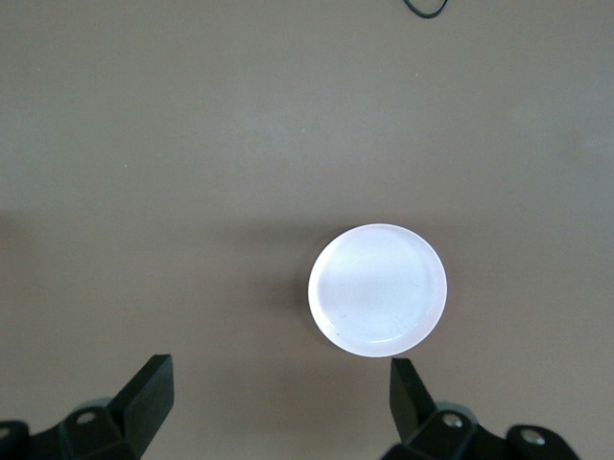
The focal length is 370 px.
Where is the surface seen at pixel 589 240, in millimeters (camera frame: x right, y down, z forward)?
(384, 12, 504)

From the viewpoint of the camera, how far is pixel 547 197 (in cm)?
49.7

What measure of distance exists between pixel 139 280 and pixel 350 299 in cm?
29.5

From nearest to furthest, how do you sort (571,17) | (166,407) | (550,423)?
(166,407) → (571,17) → (550,423)

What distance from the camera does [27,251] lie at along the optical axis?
51.1 centimetres

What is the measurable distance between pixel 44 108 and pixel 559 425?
2.780 feet

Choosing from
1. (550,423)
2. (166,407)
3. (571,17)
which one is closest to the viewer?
(166,407)

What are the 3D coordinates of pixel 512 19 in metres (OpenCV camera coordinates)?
(0.258, -0.269, 0.467)

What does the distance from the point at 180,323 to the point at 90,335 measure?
13.3 centimetres

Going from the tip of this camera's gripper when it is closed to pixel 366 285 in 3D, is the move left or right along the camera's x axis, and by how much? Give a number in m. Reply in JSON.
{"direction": "right", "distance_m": 0.090}

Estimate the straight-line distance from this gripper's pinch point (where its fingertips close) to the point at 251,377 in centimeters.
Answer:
40.7

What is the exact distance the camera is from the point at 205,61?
47.5cm

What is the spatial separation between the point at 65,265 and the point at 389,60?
1.699ft

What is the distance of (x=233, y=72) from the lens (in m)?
0.477

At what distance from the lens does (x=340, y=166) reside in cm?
49.3

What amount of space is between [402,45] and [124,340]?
21.79 inches

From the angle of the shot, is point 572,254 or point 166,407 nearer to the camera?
point 166,407

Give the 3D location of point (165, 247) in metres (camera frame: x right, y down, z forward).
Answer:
(-0.198, 0.022, 0.509)

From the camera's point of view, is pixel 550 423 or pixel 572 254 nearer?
pixel 572 254

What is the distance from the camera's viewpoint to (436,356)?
0.529 metres

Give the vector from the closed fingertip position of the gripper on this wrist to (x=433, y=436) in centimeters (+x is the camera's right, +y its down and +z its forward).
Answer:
(4.4, -0.5, -6.5)

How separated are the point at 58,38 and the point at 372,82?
0.408m

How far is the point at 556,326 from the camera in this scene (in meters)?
0.522

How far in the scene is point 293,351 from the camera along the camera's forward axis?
1.736 ft

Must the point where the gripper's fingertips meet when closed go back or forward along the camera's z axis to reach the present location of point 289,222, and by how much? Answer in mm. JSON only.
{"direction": "forward", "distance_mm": 340}

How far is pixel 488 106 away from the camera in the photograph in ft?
1.579
